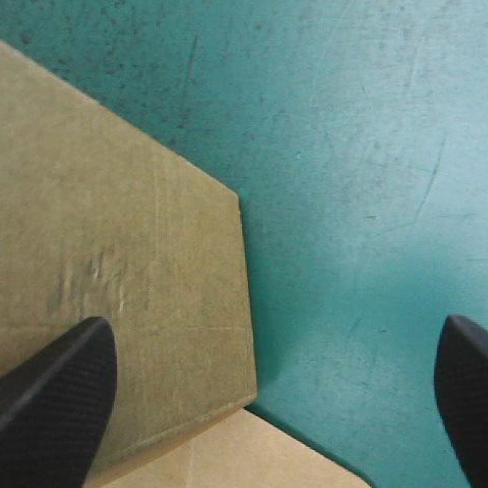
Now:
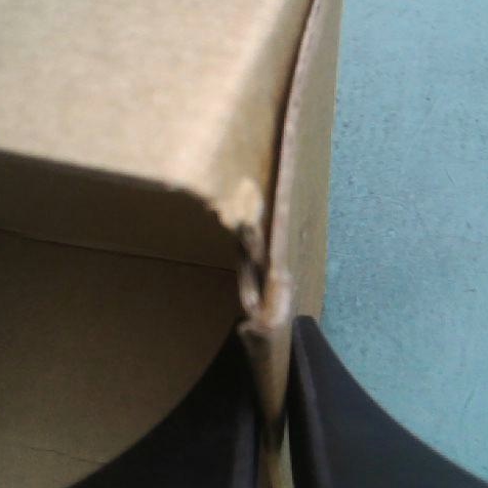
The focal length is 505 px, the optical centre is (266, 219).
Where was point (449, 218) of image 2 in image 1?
[358, 139]
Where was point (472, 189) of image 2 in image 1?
[386, 102]
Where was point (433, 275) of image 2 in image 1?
[335, 203]
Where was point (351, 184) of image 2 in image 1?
[261, 104]
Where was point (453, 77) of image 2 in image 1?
out of view
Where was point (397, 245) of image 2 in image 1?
[303, 172]
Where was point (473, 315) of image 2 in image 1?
[369, 243]
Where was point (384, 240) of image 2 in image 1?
[291, 167]
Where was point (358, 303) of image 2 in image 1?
[263, 234]
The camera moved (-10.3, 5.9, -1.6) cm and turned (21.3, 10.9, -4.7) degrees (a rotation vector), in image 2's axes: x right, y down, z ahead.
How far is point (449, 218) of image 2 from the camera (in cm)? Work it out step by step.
Match in image 1: (358, 139)
Lens distortion: small
Without the rotation = (358, 139) rotated by (-21.3, -10.9, 4.7) degrees = (259, 333)
Disparity in x = 259 − 449 = -190 px
Pixels from centre = 259 − 266 = -7 px
Depth = (focal length × move right − pixels from centre × move ahead) / disparity = (505 × (-10.3) − (-7) × (-1.6)) / (-190) = (-5201.5 − 11.2) / (-190) = -5212.7 / (-190) = 27.4 cm
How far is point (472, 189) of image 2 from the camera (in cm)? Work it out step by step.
Match in image 1: (386, 102)
Lens distortion: small
Without the rotation = (386, 102) rotated by (-21.3, -10.9, 4.7) degrees = (287, 299)
Disparity in x = 287 − 472 = -185 px
Pixels from centre = 287 − 266 = 21 px
Depth = (focal length × move right − pixels from centre × move ahead) / disparity = (505 × (-10.3) − 21 × (-1.6)) / (-185) = (-5201.5 − (-33.6)) / (-185) = -5167.9 / (-185) = 27.9 cm
